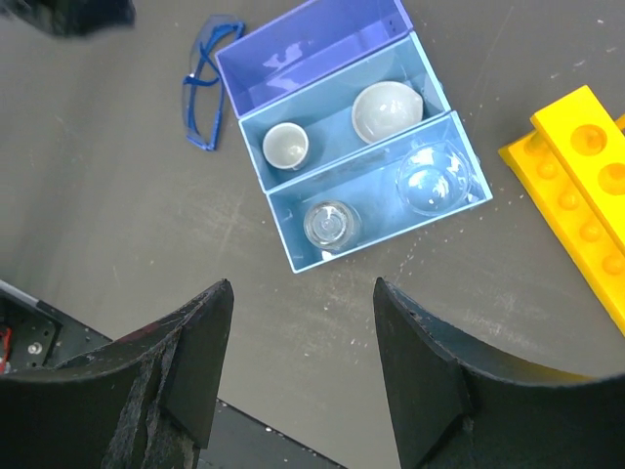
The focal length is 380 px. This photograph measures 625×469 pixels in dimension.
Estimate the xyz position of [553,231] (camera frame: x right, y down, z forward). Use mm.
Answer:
(217, -6, 342)

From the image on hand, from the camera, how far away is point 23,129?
0.504 metres

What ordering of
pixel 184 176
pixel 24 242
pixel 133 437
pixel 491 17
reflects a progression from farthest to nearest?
pixel 24 242 > pixel 184 176 > pixel 491 17 > pixel 133 437

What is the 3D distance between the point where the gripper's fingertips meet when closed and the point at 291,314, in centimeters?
25.2

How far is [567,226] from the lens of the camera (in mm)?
326

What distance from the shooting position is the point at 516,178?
35.3cm

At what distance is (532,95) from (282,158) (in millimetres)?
243

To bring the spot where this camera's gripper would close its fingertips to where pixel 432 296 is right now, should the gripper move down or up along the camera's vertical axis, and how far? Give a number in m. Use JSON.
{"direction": "down", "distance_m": 0.036}

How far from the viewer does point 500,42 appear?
1.206 feet

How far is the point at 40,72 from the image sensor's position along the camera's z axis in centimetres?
50.6

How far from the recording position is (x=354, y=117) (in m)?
0.366

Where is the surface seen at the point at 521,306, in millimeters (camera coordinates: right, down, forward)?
(189, 62, 343)

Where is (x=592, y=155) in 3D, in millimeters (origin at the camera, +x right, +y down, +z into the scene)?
(192, -56, 260)

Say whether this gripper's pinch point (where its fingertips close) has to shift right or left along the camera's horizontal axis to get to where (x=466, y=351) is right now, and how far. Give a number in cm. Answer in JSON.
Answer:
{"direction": "right", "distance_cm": 3.7}

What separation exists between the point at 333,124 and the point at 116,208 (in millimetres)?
276

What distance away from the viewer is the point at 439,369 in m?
0.077

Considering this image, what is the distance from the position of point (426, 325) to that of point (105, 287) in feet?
1.470

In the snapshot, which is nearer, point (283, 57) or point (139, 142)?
point (283, 57)

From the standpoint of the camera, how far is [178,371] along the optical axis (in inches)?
3.39

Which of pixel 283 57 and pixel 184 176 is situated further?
pixel 184 176

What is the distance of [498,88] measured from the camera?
0.364 meters

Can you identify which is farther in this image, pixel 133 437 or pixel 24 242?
pixel 24 242

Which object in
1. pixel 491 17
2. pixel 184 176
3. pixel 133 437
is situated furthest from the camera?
pixel 184 176

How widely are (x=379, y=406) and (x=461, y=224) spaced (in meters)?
0.191

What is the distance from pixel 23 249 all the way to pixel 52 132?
15.6 cm

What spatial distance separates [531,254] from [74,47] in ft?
1.951

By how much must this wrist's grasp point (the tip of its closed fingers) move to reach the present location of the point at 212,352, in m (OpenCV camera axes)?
(-0.027, 0.015, -0.032)
